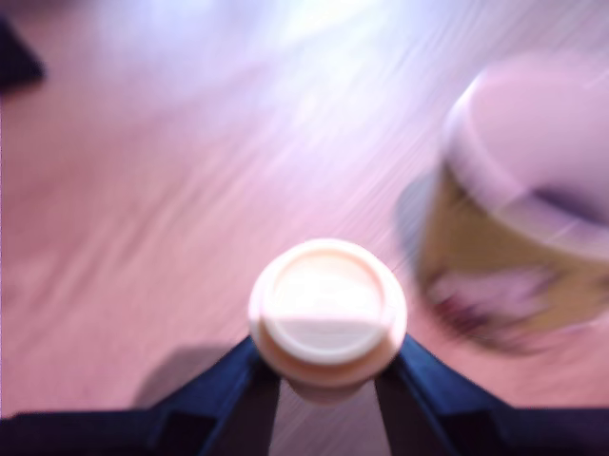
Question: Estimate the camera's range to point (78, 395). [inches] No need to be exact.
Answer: 6 inches.

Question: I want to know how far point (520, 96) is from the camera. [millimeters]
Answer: 161 millimeters.

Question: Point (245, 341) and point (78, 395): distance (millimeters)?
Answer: 90 millimeters.

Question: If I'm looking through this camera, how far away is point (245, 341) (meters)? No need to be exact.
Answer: 0.11 meters.

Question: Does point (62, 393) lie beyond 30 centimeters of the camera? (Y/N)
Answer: N.

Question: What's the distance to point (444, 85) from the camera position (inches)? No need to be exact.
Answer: 11 inches.

